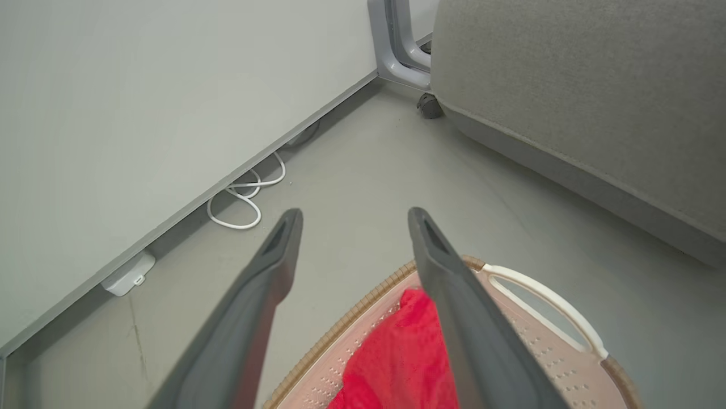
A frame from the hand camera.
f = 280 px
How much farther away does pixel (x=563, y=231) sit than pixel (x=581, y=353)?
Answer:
0.206 m.
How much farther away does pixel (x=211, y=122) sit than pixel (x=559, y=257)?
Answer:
0.067 m.
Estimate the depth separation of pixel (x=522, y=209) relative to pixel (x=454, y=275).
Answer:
0.402 m.
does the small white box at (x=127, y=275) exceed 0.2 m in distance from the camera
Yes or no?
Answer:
Yes.
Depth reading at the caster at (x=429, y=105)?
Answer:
0.637 m.
